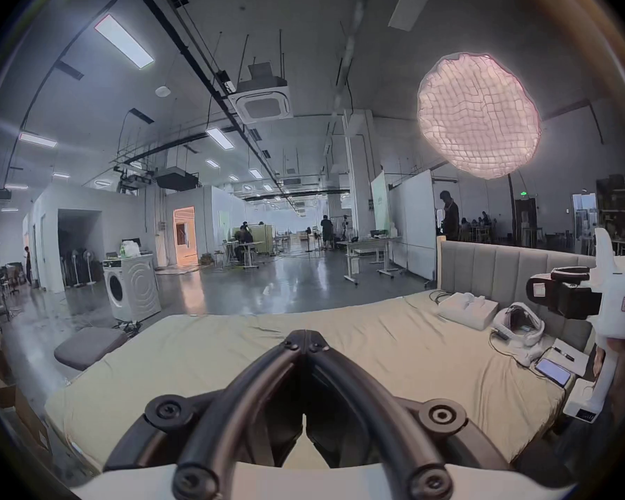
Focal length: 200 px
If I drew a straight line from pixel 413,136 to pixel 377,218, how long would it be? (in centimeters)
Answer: 471.2 cm
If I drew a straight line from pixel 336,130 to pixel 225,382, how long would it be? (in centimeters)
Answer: 765.1 cm
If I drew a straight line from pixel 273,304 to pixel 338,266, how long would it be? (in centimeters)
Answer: 260.5 cm
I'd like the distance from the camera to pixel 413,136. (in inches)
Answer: 248.5 in
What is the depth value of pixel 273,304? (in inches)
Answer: 107.8 in
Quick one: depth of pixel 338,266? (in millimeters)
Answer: 5012 mm
